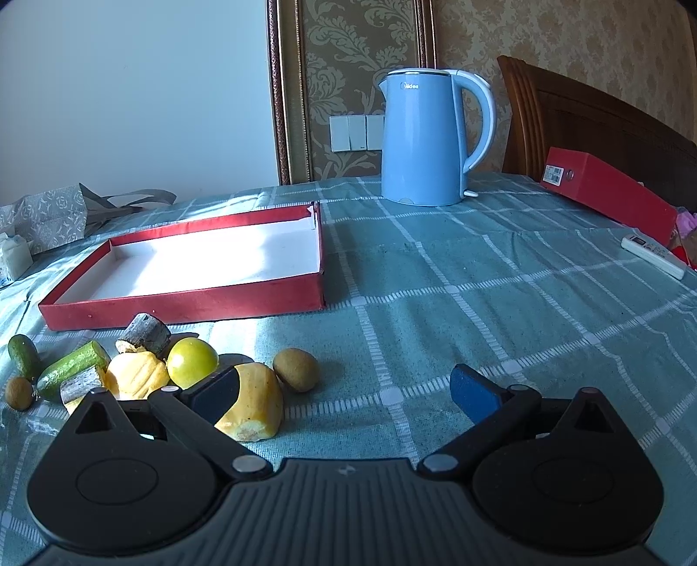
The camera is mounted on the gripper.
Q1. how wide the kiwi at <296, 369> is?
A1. Around 3.1 cm across.

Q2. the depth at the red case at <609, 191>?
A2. Its depth is about 44.1 cm.

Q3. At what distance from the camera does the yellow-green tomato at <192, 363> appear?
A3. About 18.6 cm from the camera.

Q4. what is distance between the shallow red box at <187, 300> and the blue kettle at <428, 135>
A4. Just about 42.9 cm.

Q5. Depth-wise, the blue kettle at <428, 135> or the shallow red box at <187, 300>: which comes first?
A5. The shallow red box is closer to the camera.

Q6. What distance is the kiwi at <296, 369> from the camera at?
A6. Roughly 19.0 cm from the viewpoint.

